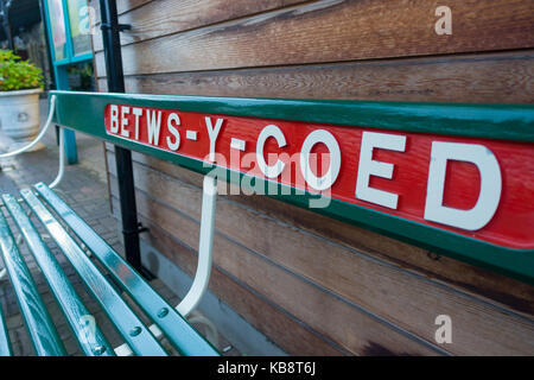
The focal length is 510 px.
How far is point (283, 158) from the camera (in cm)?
85.0
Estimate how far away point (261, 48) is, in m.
1.094
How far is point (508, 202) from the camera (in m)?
0.631
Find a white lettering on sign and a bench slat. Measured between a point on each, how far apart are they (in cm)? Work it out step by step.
White lettering on sign: at (347, 165), depth ≈ 76.3 cm
Bench slat: at (132, 283), depth ≈ 96.9 cm
Difference across the image ≈ 42.9 cm
Depth difference = 96.9 - 76.3 = 20.6 cm
Straight-line distance = √(difference across the image² + depth difference²) = √(42.9² + 20.6²) = 47.6 cm
